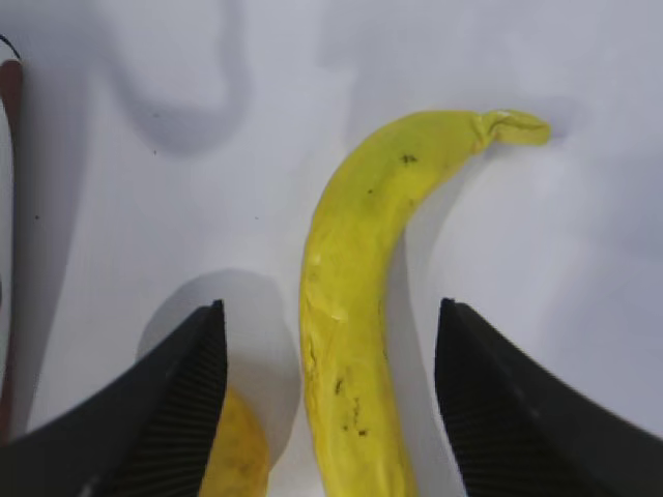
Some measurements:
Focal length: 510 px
The range from the camera to the surface at (537,261) is 7.8 inches.
As far as I can tell, the surface at (431,134) is 7.1 inches from the camera.
Measured from the camera, the closer of the surface at (138,327) and the surface at (452,146) is the surface at (452,146).
The distance from the camera to the surface at (615,71) is 7.9 inches.
From the lens, the surface at (154,416) is about 3.0 inches away.
The camera is separated from the surface at (385,90) by 8.4 inches.
